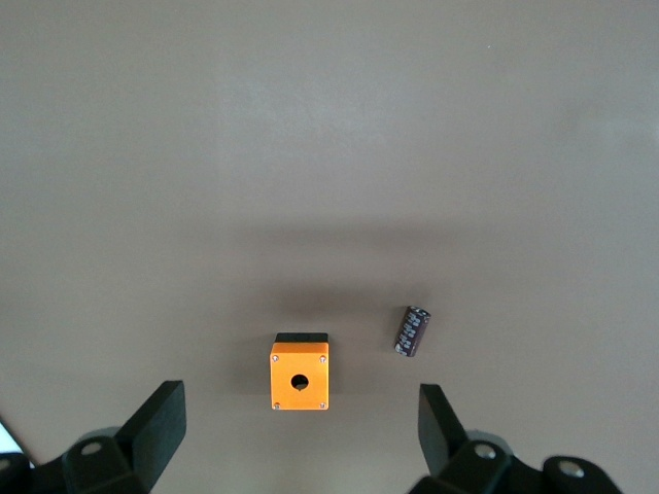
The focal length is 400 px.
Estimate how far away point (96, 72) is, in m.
0.473
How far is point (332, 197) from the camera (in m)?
0.508
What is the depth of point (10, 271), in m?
0.523
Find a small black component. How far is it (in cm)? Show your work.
Position in the image: (413, 331)
Edge pixels: (402, 354), (420, 308)
Apparent size = sqrt((420 - 402)^2 + (354 - 308)^2) = 49 px
True size: about 6.6 cm
Depth = focal length * true size / apparent size = 400 * 6.6 / 49 = 53.9 cm
